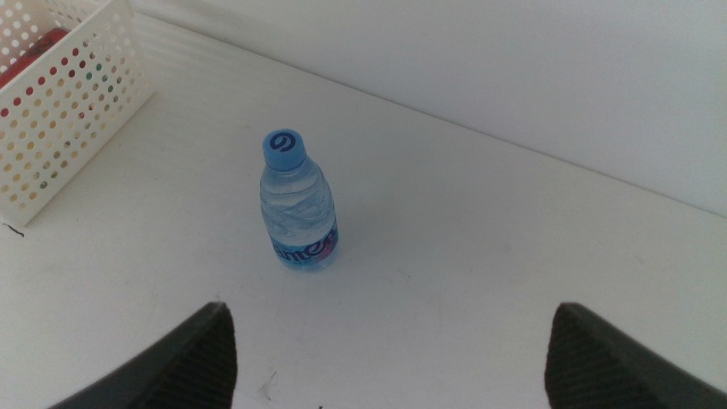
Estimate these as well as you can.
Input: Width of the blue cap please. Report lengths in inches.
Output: 1.2 in
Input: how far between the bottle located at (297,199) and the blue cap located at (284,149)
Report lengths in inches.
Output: 2.0 in
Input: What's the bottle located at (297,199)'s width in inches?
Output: 2.4 in
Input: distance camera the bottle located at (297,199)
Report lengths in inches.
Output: 16.8 in
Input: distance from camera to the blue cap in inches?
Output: 15.4 in
